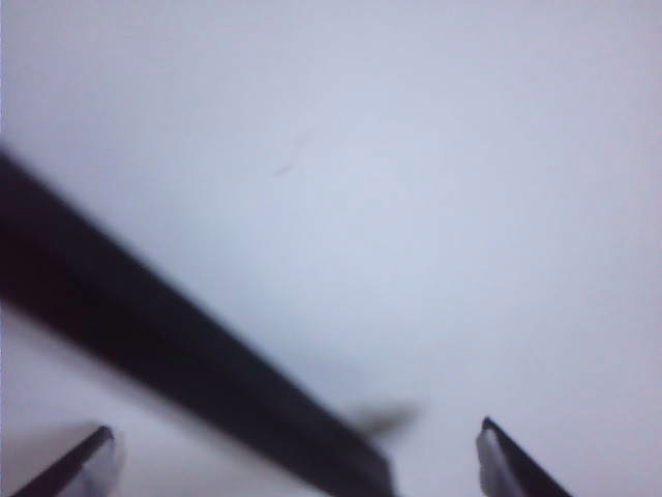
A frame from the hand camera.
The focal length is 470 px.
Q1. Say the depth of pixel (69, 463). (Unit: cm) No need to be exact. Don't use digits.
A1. Eight centimetres

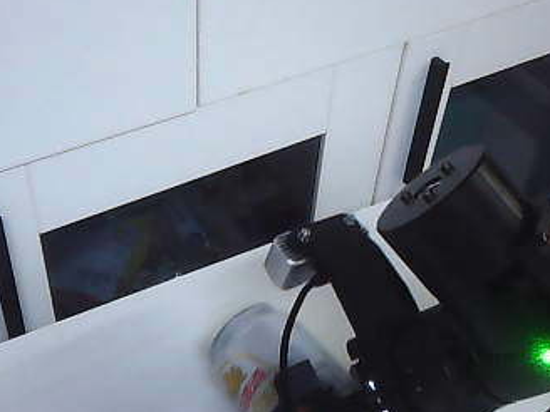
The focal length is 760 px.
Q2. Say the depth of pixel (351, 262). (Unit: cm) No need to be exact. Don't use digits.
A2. Forty-three centimetres

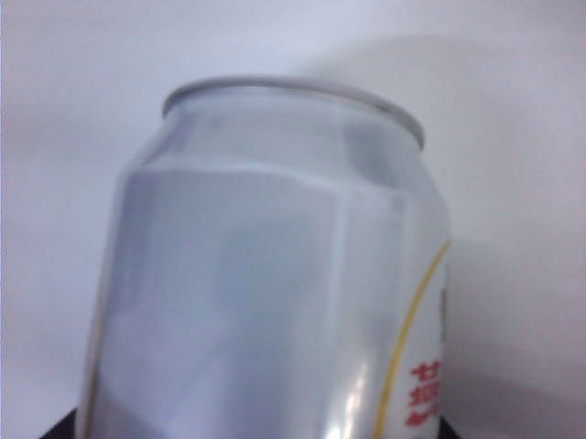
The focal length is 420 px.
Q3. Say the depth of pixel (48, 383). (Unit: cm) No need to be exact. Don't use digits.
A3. Fifteen centimetres

